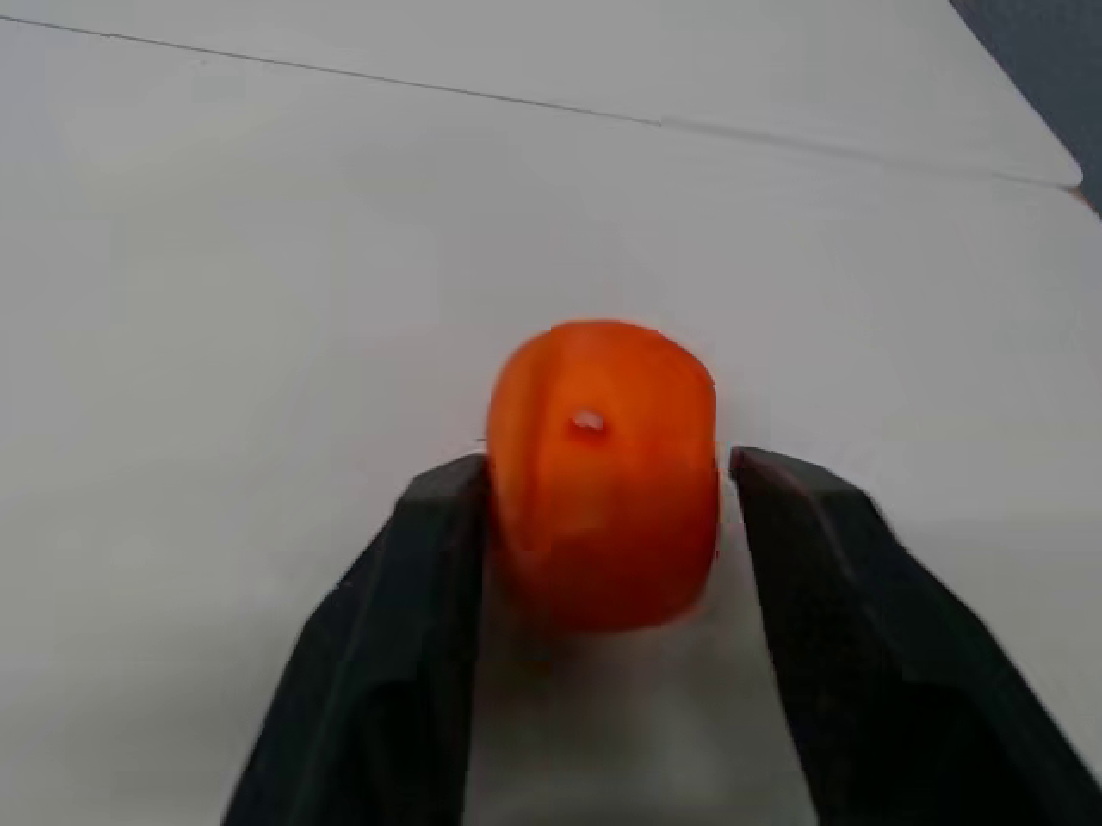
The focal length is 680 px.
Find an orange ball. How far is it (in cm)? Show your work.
Location: (603, 408)
Edges: (602, 322), (602, 630)
Apparent size = 630 - 322 = 308 px
Real size: about 4.4 cm
Distance from the camera = focal length * real size / apparent size = 680 * 4.4 / 308 = 9.7 cm
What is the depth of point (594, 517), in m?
0.09
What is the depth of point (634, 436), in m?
0.09
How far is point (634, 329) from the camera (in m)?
0.10
